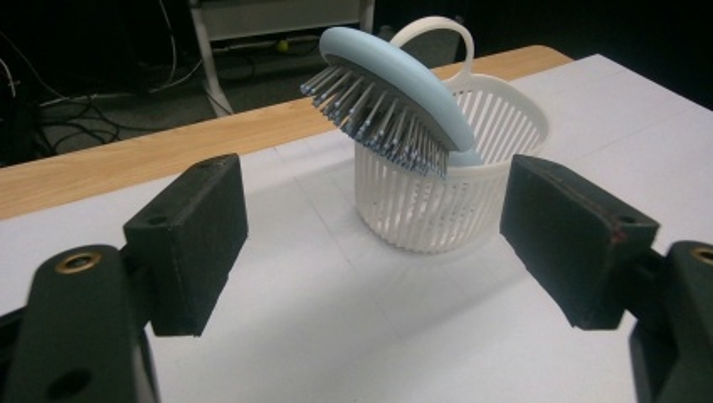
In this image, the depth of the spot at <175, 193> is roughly 3 inches.
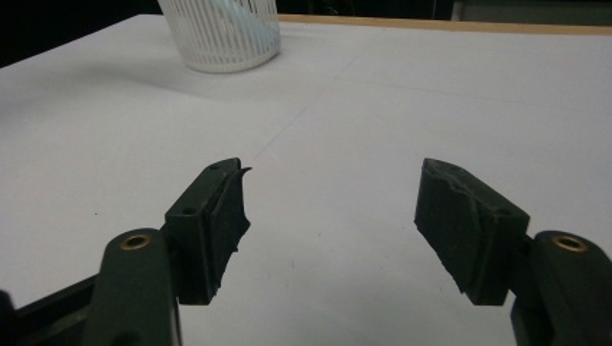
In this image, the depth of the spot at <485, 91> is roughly 10 inches.
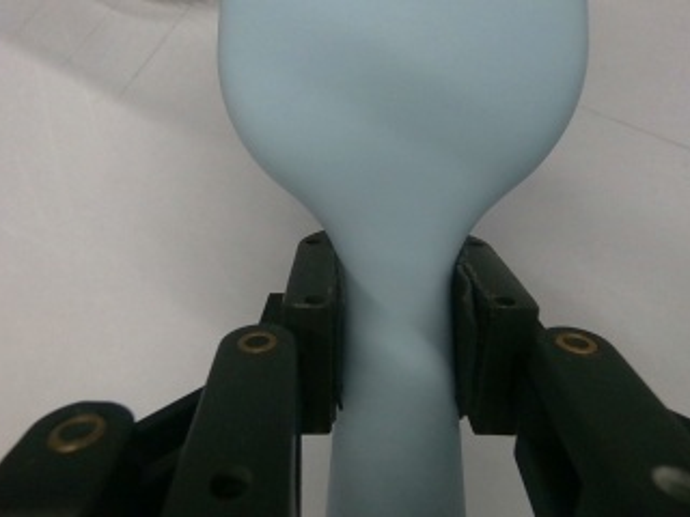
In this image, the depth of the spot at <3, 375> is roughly 6 inches.
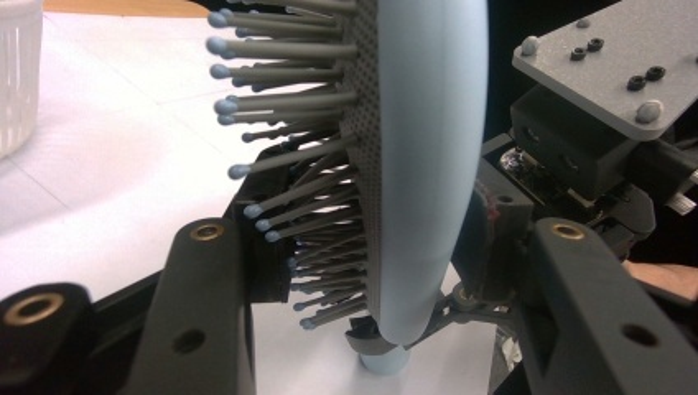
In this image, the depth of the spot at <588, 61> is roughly 5 inches.
